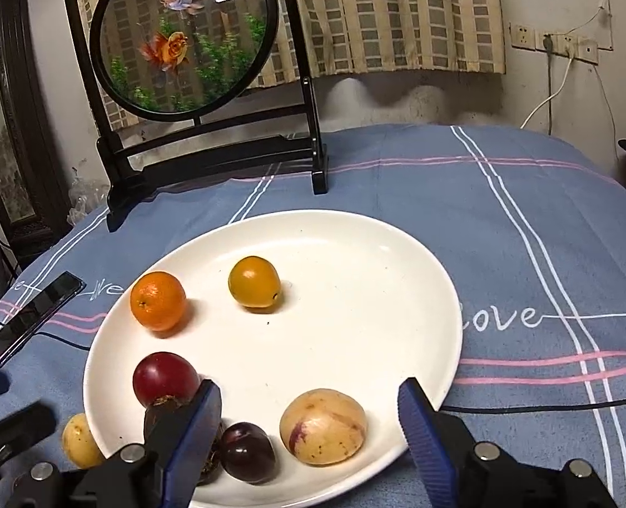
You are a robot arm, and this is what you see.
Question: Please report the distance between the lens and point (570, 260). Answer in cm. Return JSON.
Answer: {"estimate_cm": 22.9}

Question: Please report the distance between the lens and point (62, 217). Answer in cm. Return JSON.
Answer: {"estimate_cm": 126.9}

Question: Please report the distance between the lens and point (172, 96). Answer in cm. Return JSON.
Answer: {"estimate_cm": 44.5}

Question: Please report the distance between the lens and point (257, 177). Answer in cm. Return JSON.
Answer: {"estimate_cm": 51.7}

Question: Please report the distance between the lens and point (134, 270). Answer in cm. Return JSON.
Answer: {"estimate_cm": 34.2}

